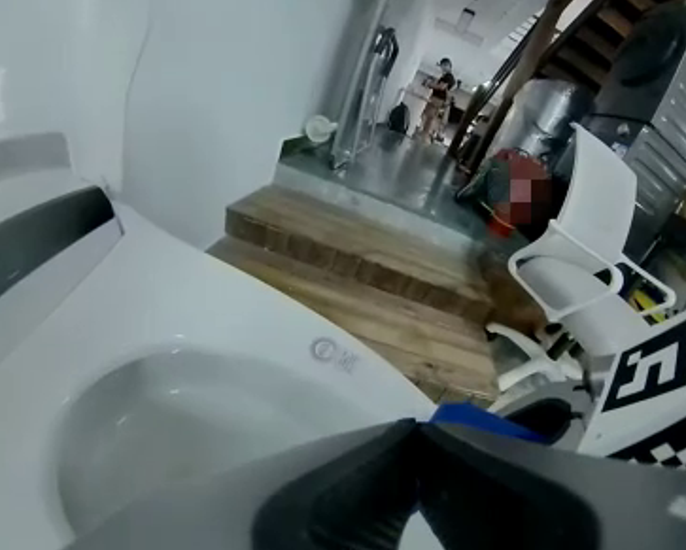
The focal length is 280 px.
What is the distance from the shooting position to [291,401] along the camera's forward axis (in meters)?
0.331

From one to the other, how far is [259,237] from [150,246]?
730 mm

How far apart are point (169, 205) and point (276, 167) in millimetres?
628

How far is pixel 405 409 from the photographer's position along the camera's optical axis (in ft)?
0.863

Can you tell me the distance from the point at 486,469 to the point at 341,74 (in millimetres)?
1798

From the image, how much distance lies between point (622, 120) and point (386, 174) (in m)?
1.350

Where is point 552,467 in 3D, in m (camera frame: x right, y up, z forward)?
(0.052, -0.052, 0.053)

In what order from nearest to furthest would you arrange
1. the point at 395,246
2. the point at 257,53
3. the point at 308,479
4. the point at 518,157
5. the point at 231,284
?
the point at 308,479
the point at 231,284
the point at 257,53
the point at 395,246
the point at 518,157

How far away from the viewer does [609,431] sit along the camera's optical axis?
84 mm

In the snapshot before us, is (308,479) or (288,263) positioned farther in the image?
(288,263)

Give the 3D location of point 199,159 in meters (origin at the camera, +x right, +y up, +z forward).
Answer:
(-0.399, 0.309, 0.742)

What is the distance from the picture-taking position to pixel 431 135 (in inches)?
175.37

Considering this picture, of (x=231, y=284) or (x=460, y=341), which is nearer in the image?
(x=231, y=284)

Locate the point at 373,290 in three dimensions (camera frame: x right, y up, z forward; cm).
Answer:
(10.5, -5.3, 100.2)

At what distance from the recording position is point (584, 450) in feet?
0.298

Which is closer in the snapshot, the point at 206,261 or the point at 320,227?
the point at 206,261

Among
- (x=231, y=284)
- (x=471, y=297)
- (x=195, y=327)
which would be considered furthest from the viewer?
(x=471, y=297)

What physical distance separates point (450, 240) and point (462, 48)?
15.161ft

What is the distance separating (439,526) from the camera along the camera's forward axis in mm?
82

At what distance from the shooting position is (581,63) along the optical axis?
5.392 feet

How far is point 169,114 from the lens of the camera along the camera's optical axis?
56.3 cm

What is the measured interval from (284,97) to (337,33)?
0.489 m

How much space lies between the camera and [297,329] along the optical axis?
0.987 ft
